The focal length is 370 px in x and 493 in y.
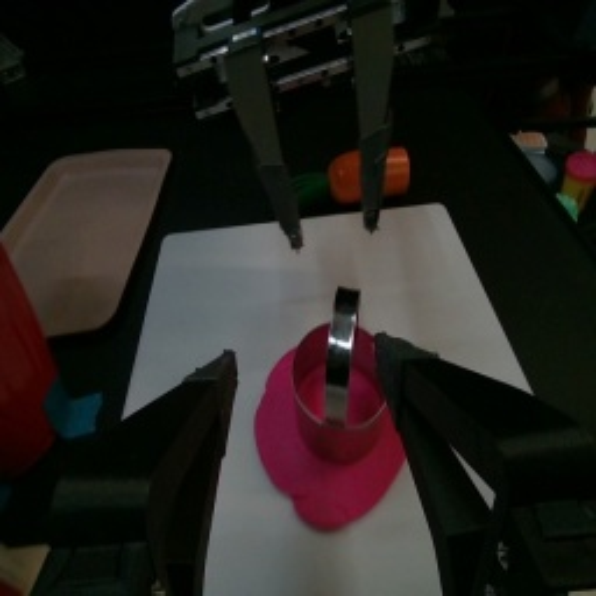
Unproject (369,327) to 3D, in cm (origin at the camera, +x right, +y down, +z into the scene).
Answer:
(5.0, 1.3, 26.6)

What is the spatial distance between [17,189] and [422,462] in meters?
0.474

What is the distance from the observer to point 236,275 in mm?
304

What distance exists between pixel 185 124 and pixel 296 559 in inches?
16.31

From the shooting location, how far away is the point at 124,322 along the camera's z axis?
0.928ft

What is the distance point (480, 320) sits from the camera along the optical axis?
0.264 meters

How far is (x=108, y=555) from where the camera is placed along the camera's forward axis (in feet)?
0.226

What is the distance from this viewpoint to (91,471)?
7.3 cm

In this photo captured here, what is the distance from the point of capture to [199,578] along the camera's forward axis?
0.099m

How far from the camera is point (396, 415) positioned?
129mm

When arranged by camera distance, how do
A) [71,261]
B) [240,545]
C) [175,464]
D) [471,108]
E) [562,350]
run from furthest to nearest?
[471,108]
[71,261]
[562,350]
[240,545]
[175,464]

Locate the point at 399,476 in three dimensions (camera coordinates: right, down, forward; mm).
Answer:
(56, 73, 205)

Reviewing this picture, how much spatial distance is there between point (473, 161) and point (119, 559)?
0.409 m

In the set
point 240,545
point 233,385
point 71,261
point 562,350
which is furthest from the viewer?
point 71,261

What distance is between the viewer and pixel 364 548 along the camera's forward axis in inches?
7.34

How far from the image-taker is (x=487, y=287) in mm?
283

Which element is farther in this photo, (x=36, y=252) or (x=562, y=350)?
(x=36, y=252)

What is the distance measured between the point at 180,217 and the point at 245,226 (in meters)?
0.069

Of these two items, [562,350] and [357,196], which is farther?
[357,196]

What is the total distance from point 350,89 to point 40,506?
47.2cm

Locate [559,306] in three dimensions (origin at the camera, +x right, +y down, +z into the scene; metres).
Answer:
(0.194, 0.002, 0.269)

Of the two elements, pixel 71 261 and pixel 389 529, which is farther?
pixel 71 261

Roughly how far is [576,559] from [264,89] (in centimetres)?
18.0
